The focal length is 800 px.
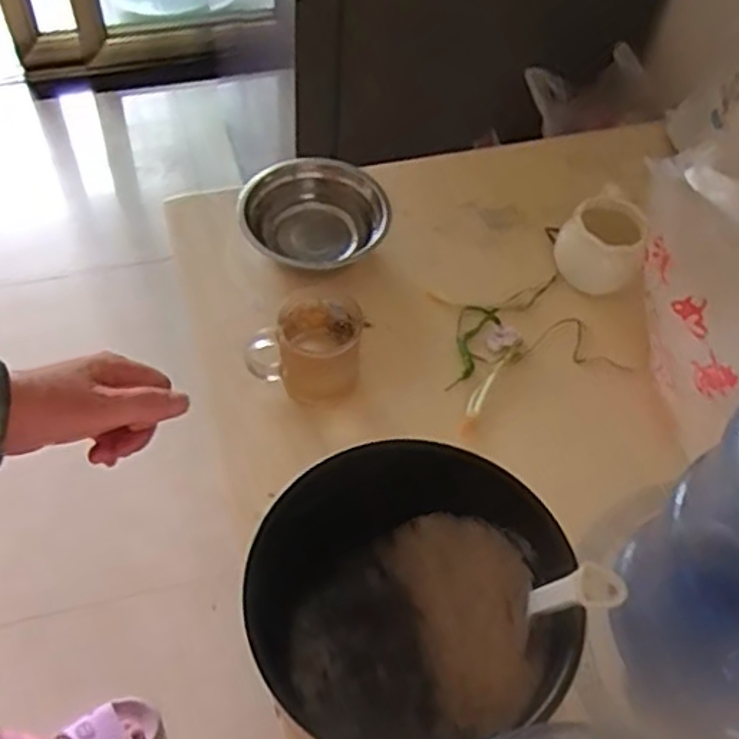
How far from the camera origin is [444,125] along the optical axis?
5.696 feet

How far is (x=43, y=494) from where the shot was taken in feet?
4.643

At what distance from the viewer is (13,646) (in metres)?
1.409

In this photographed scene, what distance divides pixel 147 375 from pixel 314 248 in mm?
466

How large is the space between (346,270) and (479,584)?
15.26 inches

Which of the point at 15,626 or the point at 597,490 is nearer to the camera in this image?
the point at 597,490

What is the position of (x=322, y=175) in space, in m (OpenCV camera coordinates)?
(-0.056, -0.229, 0.950)

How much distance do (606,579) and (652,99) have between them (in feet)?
3.631

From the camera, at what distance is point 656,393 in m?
0.824

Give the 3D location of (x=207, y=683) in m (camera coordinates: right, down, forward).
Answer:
(-0.285, 0.553, 1.405)

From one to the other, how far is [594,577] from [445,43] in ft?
4.249

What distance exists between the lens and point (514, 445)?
2.601 ft

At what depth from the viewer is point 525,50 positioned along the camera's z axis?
1.652 m

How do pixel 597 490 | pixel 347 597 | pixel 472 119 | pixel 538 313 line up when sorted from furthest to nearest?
pixel 472 119 > pixel 538 313 > pixel 597 490 > pixel 347 597

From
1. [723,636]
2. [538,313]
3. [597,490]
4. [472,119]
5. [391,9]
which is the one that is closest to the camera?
[723,636]

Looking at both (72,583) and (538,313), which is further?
(72,583)

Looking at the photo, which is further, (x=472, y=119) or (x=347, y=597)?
(x=472, y=119)

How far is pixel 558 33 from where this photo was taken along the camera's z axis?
1.626 m

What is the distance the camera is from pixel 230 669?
4.632 feet

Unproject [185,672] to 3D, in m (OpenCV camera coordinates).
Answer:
(-0.326, 0.537, 1.417)

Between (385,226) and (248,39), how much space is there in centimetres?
201.9

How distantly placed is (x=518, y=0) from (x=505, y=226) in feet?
2.601

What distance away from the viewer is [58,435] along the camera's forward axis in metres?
0.503
